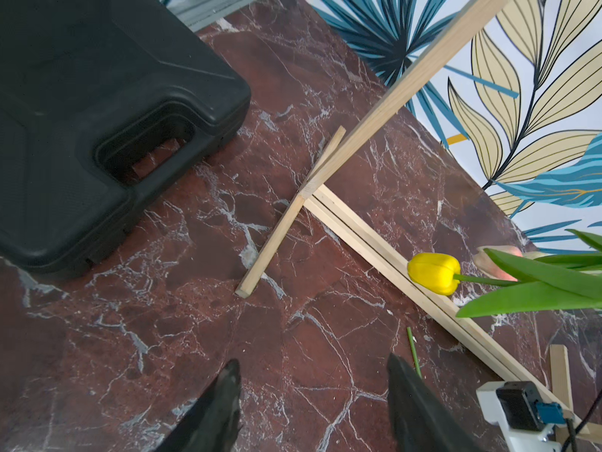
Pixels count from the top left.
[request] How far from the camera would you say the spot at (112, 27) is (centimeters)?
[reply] 22.7 centimeters
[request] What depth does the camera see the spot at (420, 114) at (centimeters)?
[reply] 55.8 centimeters
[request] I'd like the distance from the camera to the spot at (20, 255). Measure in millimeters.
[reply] 162 millimeters
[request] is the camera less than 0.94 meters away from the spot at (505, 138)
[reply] yes
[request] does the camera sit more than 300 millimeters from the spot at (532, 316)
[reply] yes
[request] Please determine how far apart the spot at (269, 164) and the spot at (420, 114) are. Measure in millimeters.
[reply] 419 millimeters
